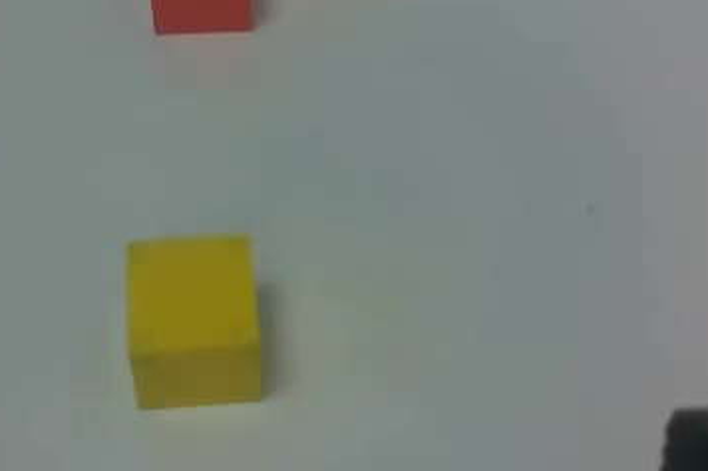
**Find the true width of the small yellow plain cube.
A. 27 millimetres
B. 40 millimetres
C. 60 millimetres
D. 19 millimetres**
B

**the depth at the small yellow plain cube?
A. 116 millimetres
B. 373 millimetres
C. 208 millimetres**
B

